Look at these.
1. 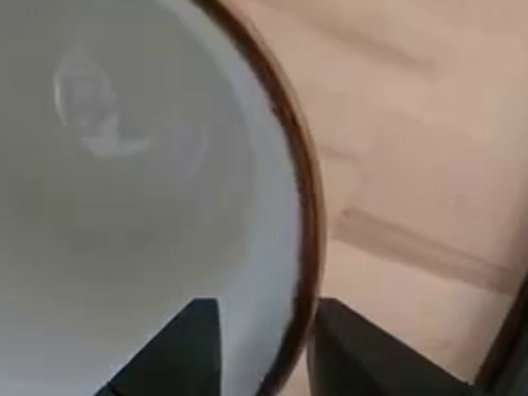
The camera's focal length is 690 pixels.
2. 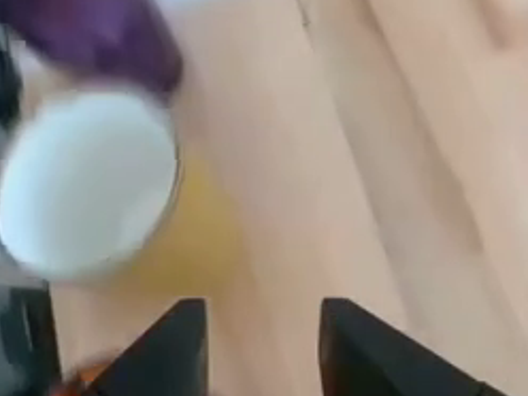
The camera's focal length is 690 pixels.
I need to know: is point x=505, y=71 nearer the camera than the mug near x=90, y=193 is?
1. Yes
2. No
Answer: 2
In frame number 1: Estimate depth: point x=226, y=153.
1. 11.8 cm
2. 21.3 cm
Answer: 2
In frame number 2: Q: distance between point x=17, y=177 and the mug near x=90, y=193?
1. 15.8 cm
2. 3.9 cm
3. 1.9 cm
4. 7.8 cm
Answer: 2
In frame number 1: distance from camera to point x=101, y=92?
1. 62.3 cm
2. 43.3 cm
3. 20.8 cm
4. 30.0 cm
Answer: 3
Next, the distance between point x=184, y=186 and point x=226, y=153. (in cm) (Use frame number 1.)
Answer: 1.7 cm
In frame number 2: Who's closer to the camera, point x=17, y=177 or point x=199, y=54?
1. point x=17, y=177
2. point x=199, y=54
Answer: 1
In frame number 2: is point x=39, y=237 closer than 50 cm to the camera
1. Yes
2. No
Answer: 1
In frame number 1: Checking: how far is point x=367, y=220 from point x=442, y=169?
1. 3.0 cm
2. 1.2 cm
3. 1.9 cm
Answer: 1
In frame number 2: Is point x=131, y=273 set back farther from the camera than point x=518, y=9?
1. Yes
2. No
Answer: 2
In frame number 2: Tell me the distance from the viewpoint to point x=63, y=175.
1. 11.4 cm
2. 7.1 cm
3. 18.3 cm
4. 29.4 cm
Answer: 4
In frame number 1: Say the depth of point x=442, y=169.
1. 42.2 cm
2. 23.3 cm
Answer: 2
